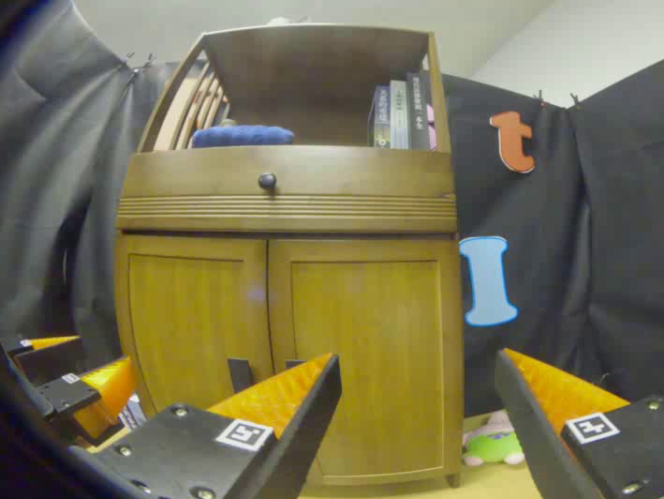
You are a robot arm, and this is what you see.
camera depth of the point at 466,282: 0.791 meters
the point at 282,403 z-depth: 0.108 meters
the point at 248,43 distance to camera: 0.606 meters
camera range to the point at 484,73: 1.840 meters
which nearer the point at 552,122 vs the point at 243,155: the point at 243,155
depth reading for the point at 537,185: 0.849 meters
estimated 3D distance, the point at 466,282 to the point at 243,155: 0.691 meters
